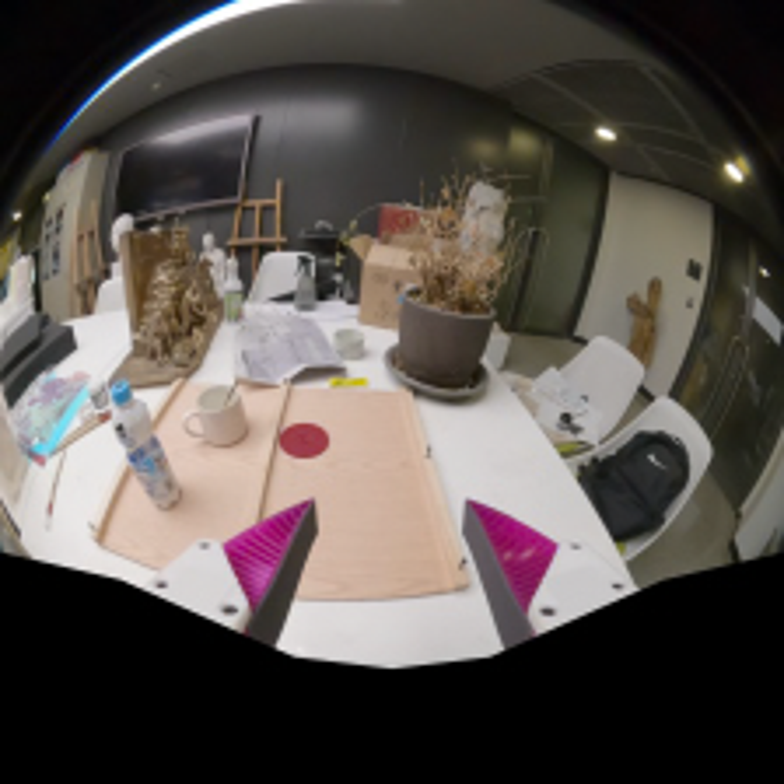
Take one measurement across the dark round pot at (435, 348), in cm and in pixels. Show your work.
Real size: about 18.4 cm
Opposite edges: (402, 336), (481, 353)
Apparent size = sqrt((481 - 402)^2 + (353 - 336)^2) = 81 px
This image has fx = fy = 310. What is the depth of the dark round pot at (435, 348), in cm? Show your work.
Distance = focal length * real size / apparent size = 310 * 18.4 / 81 = 70.4 cm
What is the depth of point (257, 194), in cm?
195.2
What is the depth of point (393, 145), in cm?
194.8
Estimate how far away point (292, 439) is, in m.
0.53
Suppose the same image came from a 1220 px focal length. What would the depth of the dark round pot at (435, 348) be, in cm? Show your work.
Distance = focal length * real size / apparent size = 1220 * 18.4 / 81 = 277.1 cm
